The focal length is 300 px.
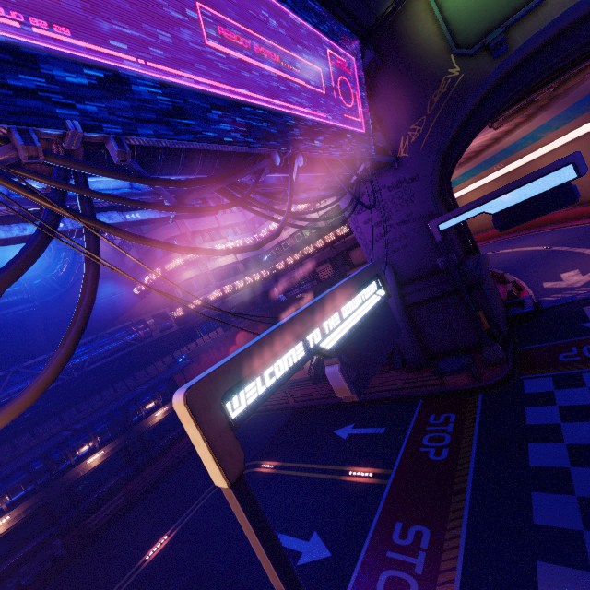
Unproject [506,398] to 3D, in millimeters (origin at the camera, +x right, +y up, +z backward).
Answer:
(8276, -4057, -11539)

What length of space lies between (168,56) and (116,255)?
1393 inches

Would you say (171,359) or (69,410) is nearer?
(69,410)

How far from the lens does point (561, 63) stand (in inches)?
561

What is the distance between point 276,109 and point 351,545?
1234 centimetres

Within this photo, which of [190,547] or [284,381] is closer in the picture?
[284,381]

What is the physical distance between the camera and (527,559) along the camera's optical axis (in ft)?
21.6

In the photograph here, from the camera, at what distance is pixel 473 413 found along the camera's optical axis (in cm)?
1164

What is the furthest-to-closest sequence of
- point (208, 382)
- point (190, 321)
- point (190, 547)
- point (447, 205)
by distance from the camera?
1. point (190, 321)
2. point (447, 205)
3. point (190, 547)
4. point (208, 382)

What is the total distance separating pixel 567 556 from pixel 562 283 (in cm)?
1783

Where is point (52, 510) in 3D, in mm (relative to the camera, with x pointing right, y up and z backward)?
(-15298, -13556, -18578)

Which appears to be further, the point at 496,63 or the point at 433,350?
the point at 433,350

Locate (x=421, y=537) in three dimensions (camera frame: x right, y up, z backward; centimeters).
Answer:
(348, -667, -810)

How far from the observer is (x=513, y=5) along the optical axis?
35.9ft

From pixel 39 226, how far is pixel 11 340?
139ft

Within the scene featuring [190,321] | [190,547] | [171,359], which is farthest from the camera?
[190,321]

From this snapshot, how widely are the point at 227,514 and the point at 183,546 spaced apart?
1.99m

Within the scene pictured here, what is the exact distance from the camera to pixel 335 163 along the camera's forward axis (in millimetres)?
11422

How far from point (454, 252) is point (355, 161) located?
25.6 ft

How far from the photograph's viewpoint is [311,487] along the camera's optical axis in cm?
1208

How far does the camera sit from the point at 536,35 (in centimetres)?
1148

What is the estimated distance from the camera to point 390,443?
12266mm

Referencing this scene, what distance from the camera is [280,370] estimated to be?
3725 mm
